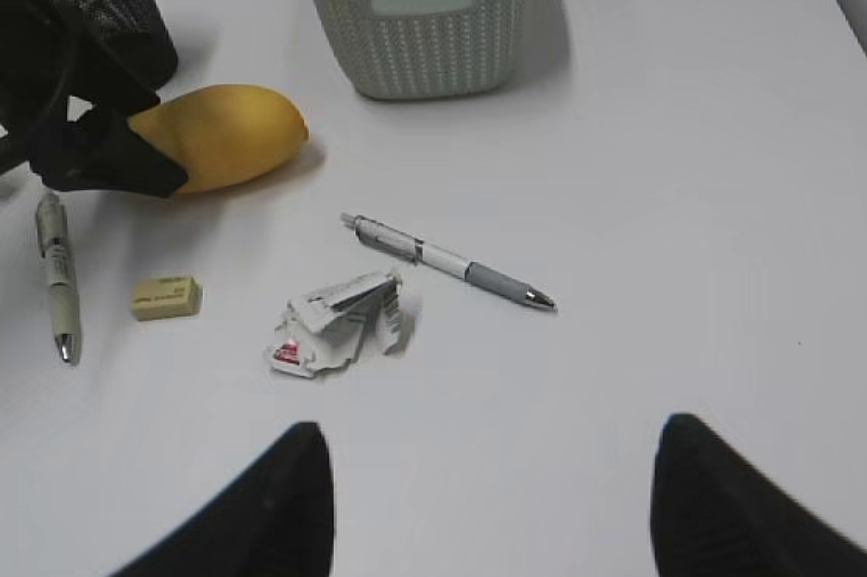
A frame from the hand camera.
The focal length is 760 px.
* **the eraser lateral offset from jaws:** left 17.7 cm
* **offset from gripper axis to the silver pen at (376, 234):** left 6.4 cm and down 7.0 cm
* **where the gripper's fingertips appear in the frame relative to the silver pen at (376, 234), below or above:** below
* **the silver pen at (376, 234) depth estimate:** 45.3 cm
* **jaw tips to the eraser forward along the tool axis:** 29.8 cm
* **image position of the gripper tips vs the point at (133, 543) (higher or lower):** higher
